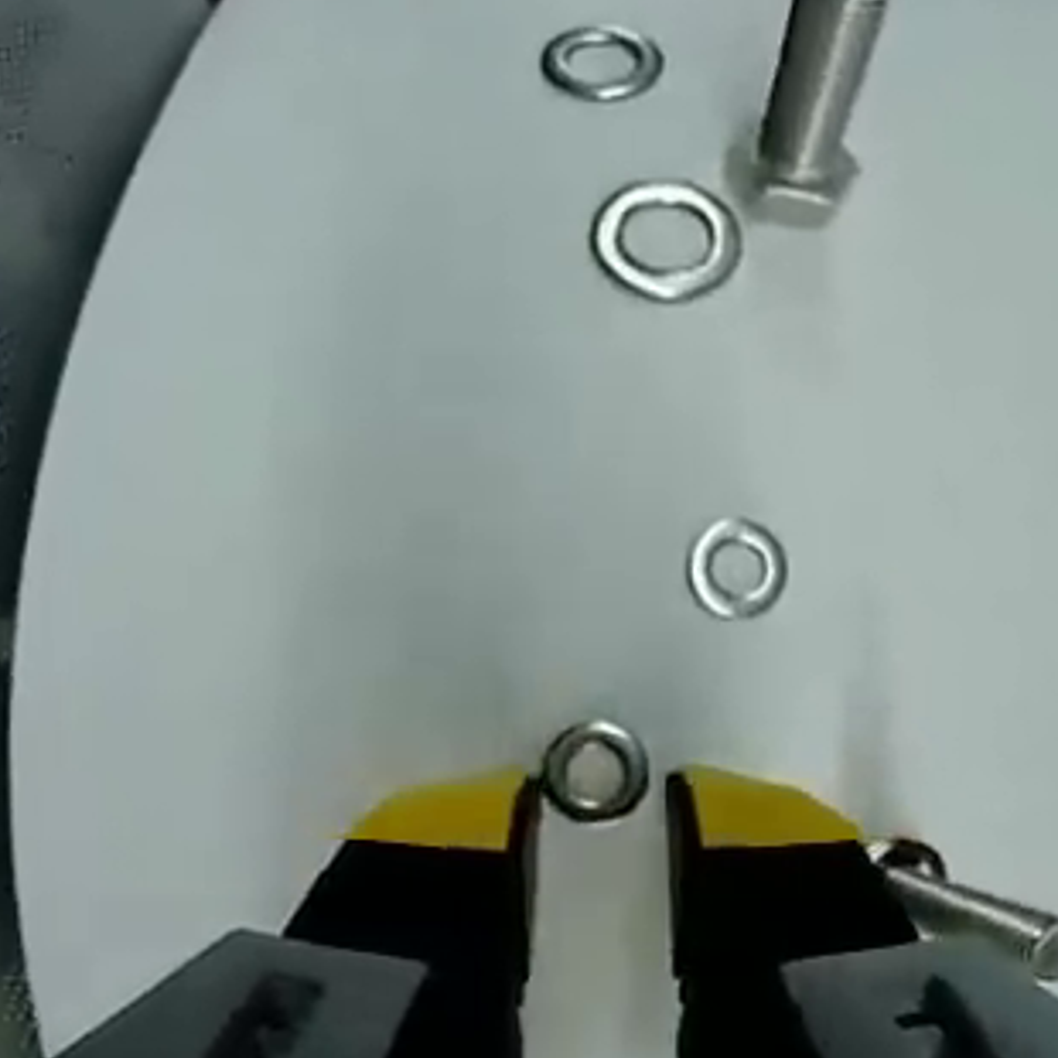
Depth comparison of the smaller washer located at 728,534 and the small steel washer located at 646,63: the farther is the small steel washer.
